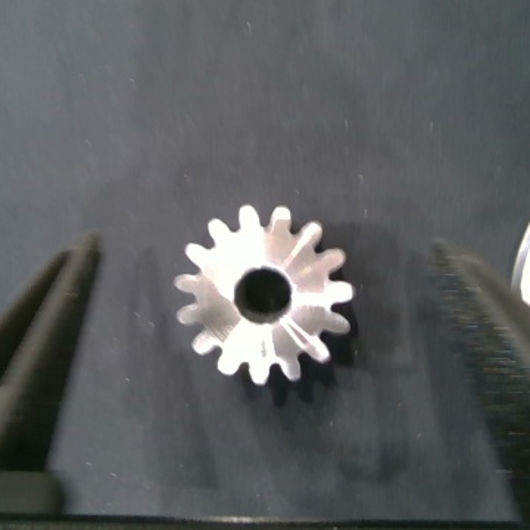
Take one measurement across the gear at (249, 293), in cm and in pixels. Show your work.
Physical span ≈ 4.7 cm
Opposite edges: (184, 291), (350, 298)
Span in pixels = √((350 - 184)² + (298 - 291)²) = 166 px
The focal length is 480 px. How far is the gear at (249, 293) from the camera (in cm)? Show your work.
Depth = focal length × physical span / span in pixels = 480 × 4.7 / 166 = 13.6 cm
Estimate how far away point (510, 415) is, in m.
0.091
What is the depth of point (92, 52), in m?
0.174
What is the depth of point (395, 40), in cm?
16.1
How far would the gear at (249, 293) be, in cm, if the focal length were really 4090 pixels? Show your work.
Depth = focal length × physical span / span in pixels = 4090 × 4.7 / 166 = 115.8 cm
